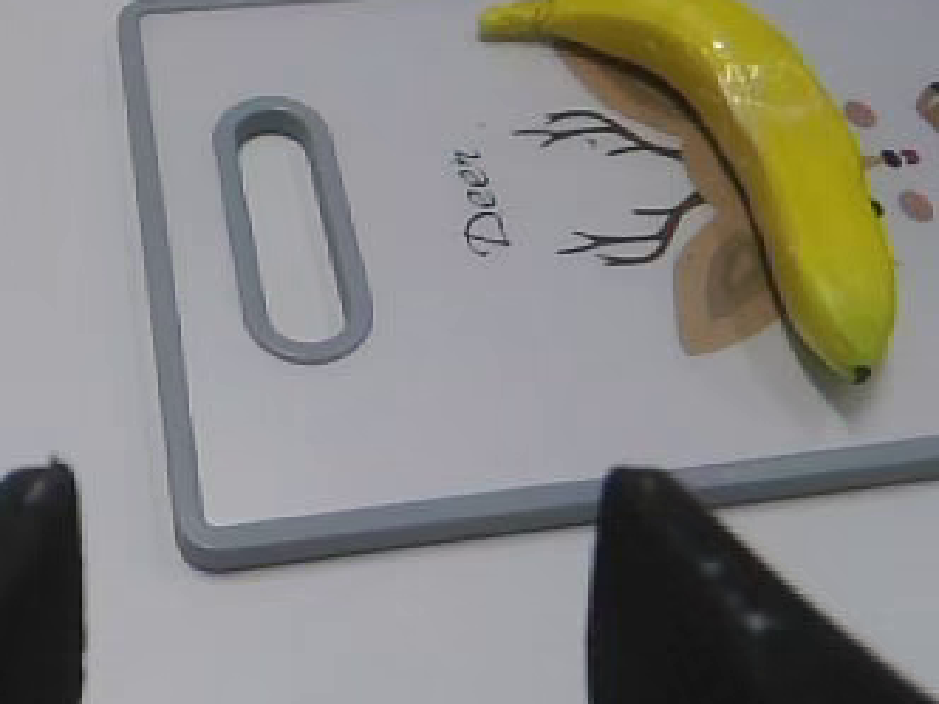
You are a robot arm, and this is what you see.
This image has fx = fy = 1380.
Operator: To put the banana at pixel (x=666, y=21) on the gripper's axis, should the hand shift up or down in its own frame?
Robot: down
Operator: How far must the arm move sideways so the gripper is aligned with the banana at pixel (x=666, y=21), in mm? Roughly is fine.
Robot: right 118 mm
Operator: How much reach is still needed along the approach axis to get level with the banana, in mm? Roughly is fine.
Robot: roughly 369 mm
